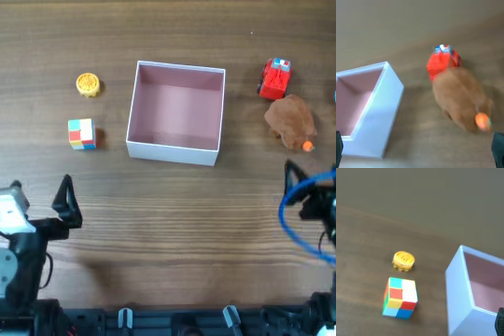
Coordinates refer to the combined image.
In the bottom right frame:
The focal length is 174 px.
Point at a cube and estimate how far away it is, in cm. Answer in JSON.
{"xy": [400, 298], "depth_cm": 28.9}
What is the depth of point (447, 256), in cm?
53.6
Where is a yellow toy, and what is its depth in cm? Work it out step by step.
Pixel: (403, 261)
Endpoints: (393, 258), (413, 264)
Span in the image = √((413 − 393)² + (264 − 258)²) = 21 px
Real span ≈ 5.0 cm
Depth = focal length × real span ÷ span in the image = 174 × 5.0 ÷ 21 = 41.4 cm
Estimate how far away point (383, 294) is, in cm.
34.6
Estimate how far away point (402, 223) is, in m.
0.624
